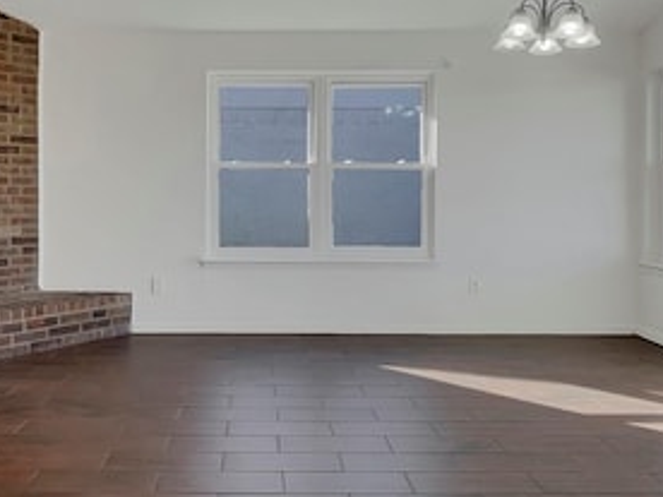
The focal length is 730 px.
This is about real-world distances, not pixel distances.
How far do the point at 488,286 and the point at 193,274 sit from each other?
212cm

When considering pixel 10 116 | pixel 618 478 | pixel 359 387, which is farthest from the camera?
pixel 10 116

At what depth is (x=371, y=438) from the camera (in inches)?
130

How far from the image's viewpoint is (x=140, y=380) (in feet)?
13.4

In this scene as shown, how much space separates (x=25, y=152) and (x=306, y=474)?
329 centimetres

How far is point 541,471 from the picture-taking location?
3.01 meters

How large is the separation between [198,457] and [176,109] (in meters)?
2.88

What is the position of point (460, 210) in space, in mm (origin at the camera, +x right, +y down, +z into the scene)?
(893, -292, 5372)

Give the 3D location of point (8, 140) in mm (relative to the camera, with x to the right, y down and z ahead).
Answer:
(-2239, -749, 4824)

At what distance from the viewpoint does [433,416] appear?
3614 millimetres

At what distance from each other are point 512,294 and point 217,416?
2.72m

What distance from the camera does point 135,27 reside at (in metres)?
4.98

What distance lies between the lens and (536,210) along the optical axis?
5.40 meters

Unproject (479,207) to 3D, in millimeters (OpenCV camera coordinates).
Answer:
(1028, -310, 5377)

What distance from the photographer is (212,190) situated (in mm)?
5282

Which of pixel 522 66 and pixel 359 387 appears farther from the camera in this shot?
pixel 522 66

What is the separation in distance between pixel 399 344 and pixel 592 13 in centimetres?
255

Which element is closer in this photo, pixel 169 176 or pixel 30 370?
pixel 30 370

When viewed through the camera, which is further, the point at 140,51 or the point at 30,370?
the point at 140,51

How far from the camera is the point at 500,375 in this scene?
439 cm

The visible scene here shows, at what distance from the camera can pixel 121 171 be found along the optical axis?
514cm

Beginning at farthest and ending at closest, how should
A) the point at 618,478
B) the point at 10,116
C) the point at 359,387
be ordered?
1. the point at 10,116
2. the point at 359,387
3. the point at 618,478

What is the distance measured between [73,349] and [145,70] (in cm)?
200
